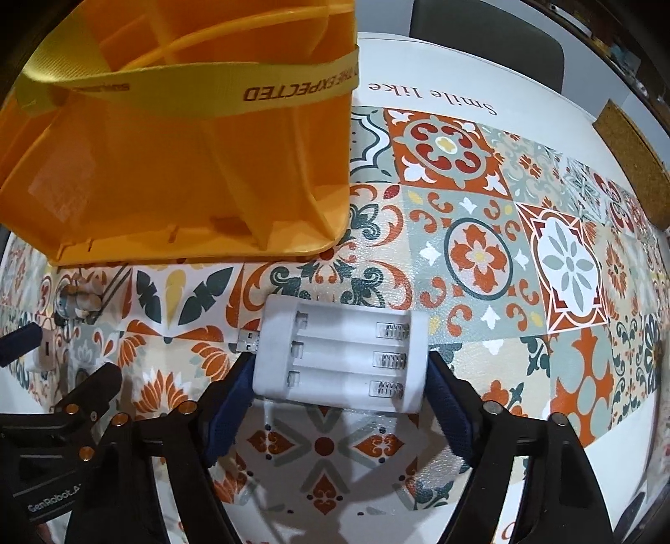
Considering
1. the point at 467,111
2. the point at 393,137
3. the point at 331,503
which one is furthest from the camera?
the point at 467,111

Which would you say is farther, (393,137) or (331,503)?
(393,137)

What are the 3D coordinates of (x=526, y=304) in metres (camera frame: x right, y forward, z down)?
(0.117, 0.130, 0.010)

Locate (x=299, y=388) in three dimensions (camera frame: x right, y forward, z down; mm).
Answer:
(-17, 106, 44)

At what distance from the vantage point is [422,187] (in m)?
0.157

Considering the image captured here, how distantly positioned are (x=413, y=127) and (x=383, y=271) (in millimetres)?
139

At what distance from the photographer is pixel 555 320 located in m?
0.126

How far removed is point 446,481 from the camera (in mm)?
100

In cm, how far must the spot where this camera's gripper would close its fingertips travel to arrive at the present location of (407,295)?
4.8

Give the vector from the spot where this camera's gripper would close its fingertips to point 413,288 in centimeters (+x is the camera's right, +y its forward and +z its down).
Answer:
(3.9, 0.4, -3.6)

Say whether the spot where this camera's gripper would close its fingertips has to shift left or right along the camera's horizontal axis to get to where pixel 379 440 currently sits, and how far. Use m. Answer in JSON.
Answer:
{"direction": "right", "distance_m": 0.018}

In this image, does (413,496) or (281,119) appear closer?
(281,119)

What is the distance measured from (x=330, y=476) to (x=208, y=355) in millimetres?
88

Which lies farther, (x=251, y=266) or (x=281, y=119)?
(x=251, y=266)

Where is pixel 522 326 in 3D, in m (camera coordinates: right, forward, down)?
(0.111, 0.126, 0.023)

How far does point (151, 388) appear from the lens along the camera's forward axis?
114 millimetres

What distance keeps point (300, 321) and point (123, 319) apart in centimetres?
12.7

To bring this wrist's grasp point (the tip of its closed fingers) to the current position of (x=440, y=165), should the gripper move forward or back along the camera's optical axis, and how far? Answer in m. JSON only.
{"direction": "forward", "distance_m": 0.035}

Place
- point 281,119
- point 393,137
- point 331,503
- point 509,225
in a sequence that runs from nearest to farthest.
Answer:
point 281,119, point 331,503, point 509,225, point 393,137

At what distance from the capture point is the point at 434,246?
0.141m

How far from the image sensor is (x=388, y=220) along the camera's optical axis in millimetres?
147

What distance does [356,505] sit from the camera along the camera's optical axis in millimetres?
97

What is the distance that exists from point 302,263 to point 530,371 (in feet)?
0.491

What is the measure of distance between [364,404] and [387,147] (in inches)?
6.72

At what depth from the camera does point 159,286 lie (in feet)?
0.440

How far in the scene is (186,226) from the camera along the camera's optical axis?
4.96 inches

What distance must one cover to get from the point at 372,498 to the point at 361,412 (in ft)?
0.163
